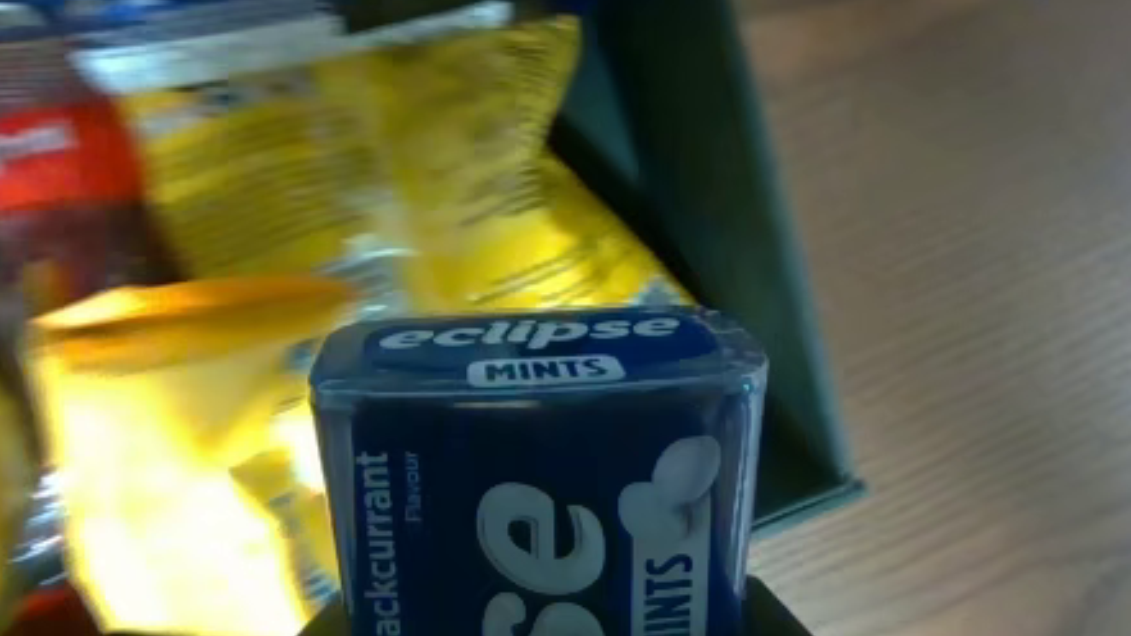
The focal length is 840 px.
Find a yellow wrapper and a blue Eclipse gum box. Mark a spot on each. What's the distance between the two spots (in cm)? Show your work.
Yellow wrapper: at (173, 365), depth: about 13.4 cm
Blue Eclipse gum box: at (537, 437), depth: about 6.7 cm
Offset across the image: about 6.0 cm
Depth offset = 13.4 - 6.7 = 6.7 cm
Straight-line distance = sqrt(offset across the image^2 + depth offset^2) = sqrt(6.0^2 + 6.7^2) = 9.0 cm
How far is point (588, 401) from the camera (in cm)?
6.7
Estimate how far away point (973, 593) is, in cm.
26.0
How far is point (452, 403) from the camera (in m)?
0.067
